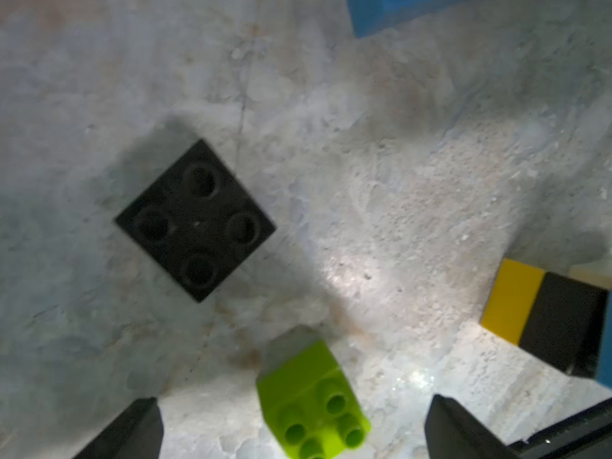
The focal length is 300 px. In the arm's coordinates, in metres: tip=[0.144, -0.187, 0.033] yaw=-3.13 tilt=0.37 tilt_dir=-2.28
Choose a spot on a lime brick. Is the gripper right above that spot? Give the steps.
Lime brick: at (317, 422)
Where the gripper would land: (284, 387)
Offset right in the picture: about 0.011 m
Offset up in the picture: about -0.011 m
Picture right, in the arm's axes = (cos(yaw), sin(yaw)) = (cos(-3.13), sin(-3.13)) = (-1.000, -0.012)
Picture up, in the arm's axes = (-sin(yaw), cos(yaw)) = (0.012, -1.000)
Move = offset right * picture right + offset up * picture up = 0.011 * (-1.000, -0.012) + (-0.011) * (0.012, -1.000) = (-0.011, 0.011) m
New position = tip + move = (0.144, -0.187) + (-0.011, 0.011) = (0.133, -0.176) m
Distance to move = sqrt((-0.011)^2 + 0.011^2) = 0.016 m
Lined up (within 0.02 m)? 0.016 < 0.02, so yes
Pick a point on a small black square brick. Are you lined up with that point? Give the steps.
Small black square brick: at (196, 222)
Where the gripper would land: (284, 387)
Offset right in the picture: about -0.025 m
Offset up in the picture: about 0.056 m
Picture right, in the arm's axes = (cos(yaw), sin(yaw)) = (cos(-3.13), sin(-3.13)) = (-1.000, -0.012)
Picture up, in the arm's axes = (-sin(yaw), cos(yaw)) = (0.012, -1.000)
Move = offset right * picture right + offset up * picture up = -0.025 * (-1.000, -0.012) + 0.056 * (0.012, -1.000) = (0.026, -0.056) m
New position = tip + move = (0.144, -0.187) + (0.026, -0.056) = (0.170, -0.243) m
Distance to move = sqrt(0.026^2 + (-0.056)^2) = 0.062 m
Lined up (within 0.02 m)? 0.062 >= 0.02, so no
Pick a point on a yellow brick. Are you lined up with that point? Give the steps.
Yellow brick: at (519, 278)
Where the gripper would land: (284, 387)
Offset right in the picture: about 0.104 m
Offset up in the picture: about 0.028 m
Picture right, in the arm's axes = (cos(yaw), sin(yaw)) = (cos(-3.13), sin(-3.13)) = (-1.000, -0.012)
Picture up, in the arm's axes = (-sin(yaw), cos(yaw)) = (0.012, -1.000)
Move = offset right * picture right + offset up * picture up = 0.104 * (-1.000, -0.012) + 0.028 * (0.012, -1.000) = (-0.104, -0.029) m
New position = tip + move = (0.144, -0.187) + (-0.104, -0.029) = (0.040, -0.216) m
Distance to move = sqrt((-0.104)^2 + (-0.029)^2) = 0.108 m
Lined up (within 0.02 m)? 0.108 >= 0.02, so no
